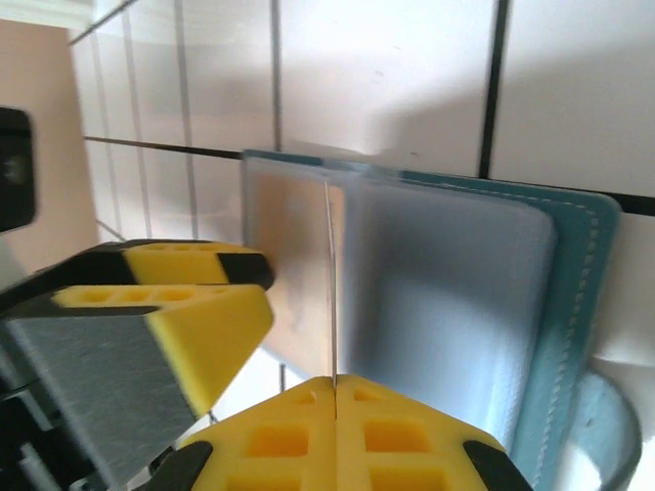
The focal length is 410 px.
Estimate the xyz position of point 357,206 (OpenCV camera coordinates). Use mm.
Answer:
(10, -15, 136)

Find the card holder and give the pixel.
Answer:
[578,297]

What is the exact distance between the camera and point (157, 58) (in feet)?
0.883

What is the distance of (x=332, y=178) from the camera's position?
0.143m

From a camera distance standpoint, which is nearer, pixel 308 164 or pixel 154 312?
pixel 154 312

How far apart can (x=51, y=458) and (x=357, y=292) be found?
107mm

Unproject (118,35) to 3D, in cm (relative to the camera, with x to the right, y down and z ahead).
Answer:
(-16.7, -17.2, 32.0)

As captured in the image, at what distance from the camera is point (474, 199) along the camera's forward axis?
0.104 m

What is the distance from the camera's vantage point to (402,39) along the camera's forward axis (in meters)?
0.122

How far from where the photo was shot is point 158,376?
110 millimetres

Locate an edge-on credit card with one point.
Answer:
(334, 319)

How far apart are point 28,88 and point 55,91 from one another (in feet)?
0.089

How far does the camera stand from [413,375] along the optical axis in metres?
0.130

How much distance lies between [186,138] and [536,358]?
231mm

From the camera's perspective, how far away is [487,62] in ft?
0.342

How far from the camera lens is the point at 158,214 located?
32.2 centimetres

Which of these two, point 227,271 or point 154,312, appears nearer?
point 154,312

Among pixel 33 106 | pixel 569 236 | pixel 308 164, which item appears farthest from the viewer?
pixel 33 106

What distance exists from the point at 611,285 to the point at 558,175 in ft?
0.092
